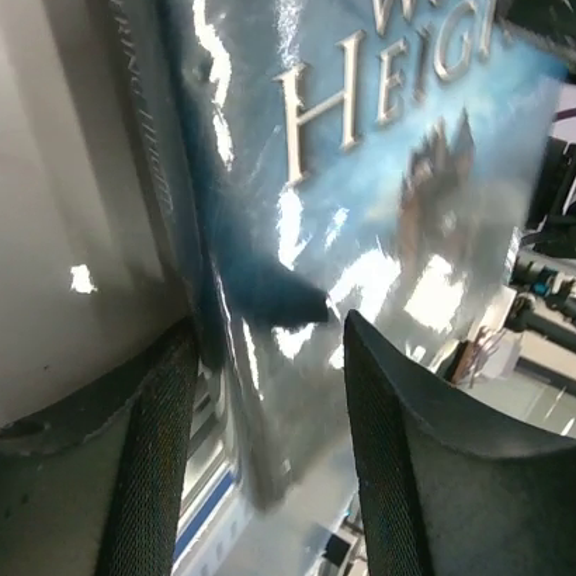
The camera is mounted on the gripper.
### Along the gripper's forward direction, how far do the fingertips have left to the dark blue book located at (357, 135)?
0.9 in

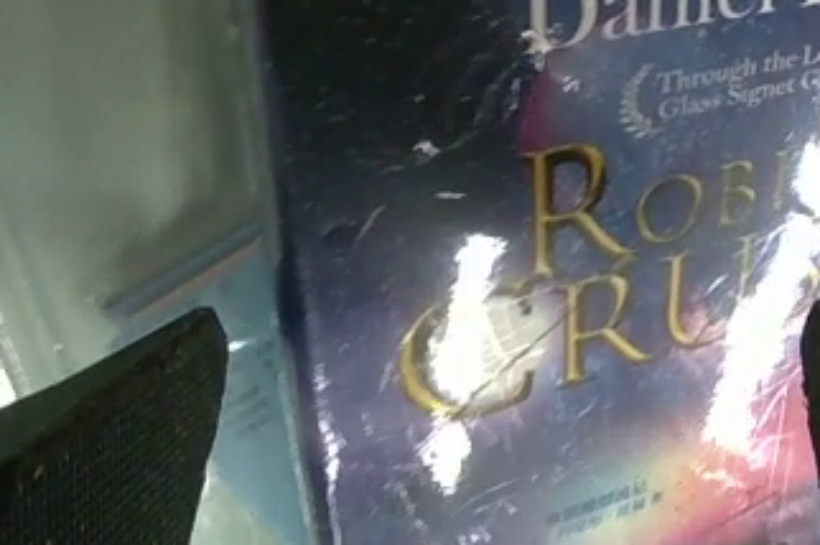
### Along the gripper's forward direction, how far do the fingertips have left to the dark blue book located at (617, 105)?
0.8 in

